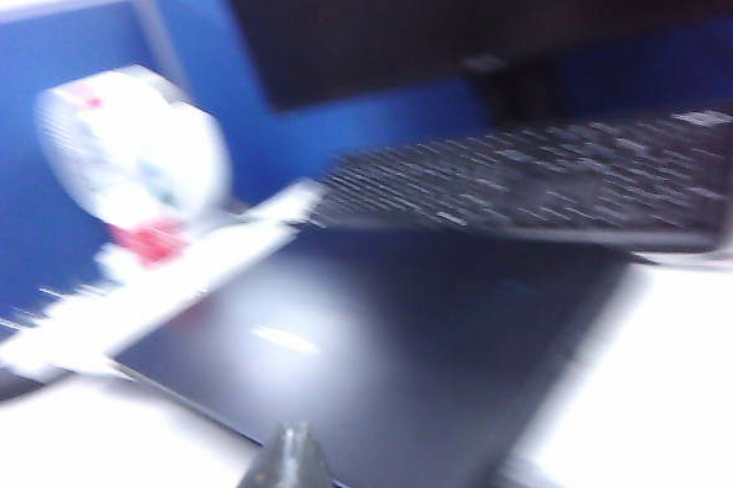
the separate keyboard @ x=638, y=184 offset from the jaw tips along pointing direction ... 31.8 centimeters
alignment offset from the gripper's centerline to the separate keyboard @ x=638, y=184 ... Right 22.4 centimeters, down 12.3 centimeters
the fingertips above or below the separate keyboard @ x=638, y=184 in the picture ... Below
